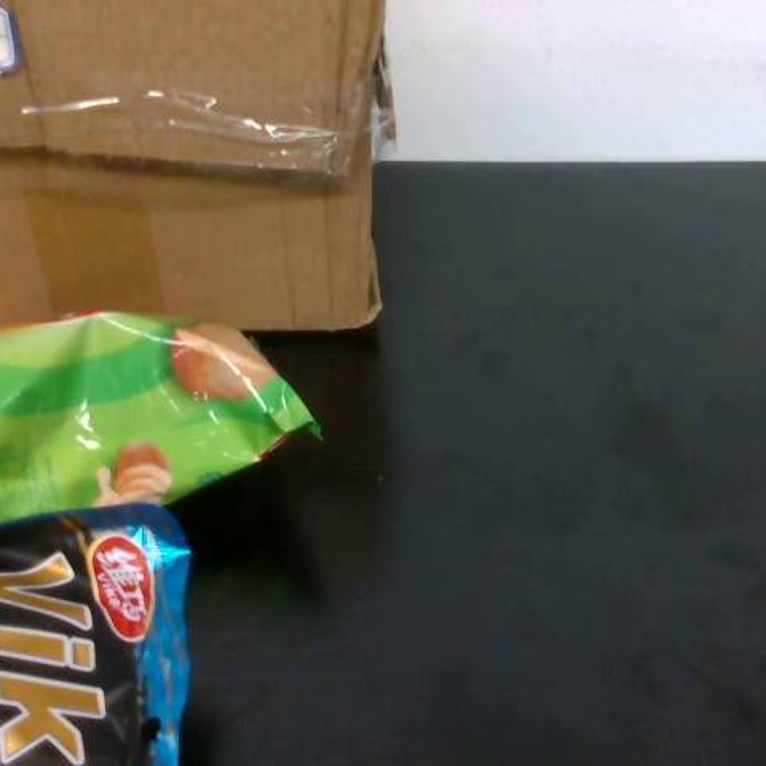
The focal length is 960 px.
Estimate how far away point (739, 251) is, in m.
0.550
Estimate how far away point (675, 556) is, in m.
0.371
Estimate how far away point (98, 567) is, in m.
0.306
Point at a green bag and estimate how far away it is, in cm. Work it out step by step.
Location: (110, 407)
Edges: (128, 314), (152, 501)
Apparent size = √((152 - 128)² + (501 - 314)²) = 189 px
Real size ≈ 6.6 cm
Distance from the camera = focal length · real size / apparent size = 960 · 6.6 / 189 = 33.5 cm
